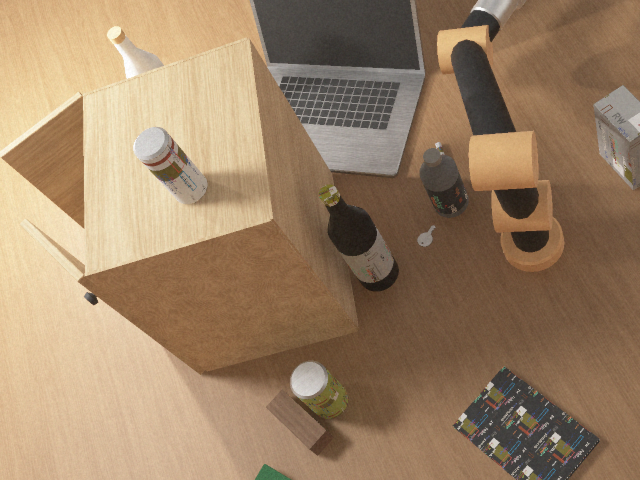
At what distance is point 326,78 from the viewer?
1935 mm

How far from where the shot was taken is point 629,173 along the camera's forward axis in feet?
5.189

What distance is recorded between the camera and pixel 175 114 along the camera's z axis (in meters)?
1.455

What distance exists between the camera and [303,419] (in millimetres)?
1577

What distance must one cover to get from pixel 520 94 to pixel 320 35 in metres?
0.420

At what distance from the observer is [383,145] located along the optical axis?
5.953ft

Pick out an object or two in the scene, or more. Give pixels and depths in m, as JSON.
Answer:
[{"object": "bottle", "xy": [359, 242], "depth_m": 1.530}, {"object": "block", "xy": [299, 422], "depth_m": 1.577}]

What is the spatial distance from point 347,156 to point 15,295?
0.757 m

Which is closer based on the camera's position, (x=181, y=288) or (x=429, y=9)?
(x=181, y=288)

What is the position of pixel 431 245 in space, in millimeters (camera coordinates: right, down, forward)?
(203, 10, 1697)

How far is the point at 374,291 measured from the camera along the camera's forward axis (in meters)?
1.692

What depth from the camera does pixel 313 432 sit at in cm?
156.1

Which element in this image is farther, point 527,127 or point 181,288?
point 527,127

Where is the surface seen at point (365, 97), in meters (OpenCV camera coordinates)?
(0.092, -0.287, 1.880)

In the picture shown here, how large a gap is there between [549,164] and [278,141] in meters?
0.531

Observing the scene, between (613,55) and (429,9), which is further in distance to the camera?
(429,9)

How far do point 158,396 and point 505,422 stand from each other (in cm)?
64.5

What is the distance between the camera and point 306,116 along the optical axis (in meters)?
1.907
